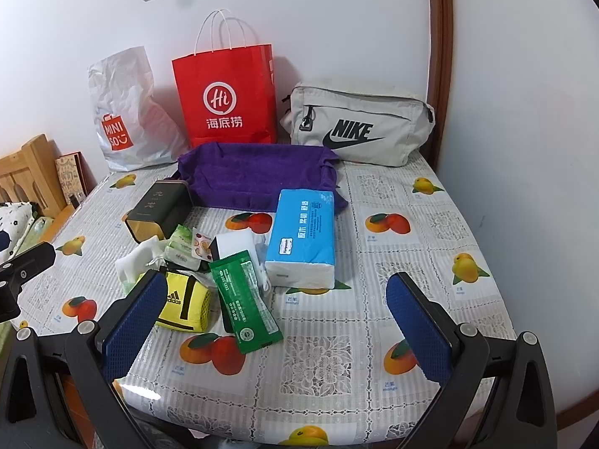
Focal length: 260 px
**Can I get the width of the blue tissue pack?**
Close to 0.085 m.

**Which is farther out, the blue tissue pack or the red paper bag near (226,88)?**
That would be the red paper bag.

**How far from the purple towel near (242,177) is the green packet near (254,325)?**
My estimate is 0.350 m.

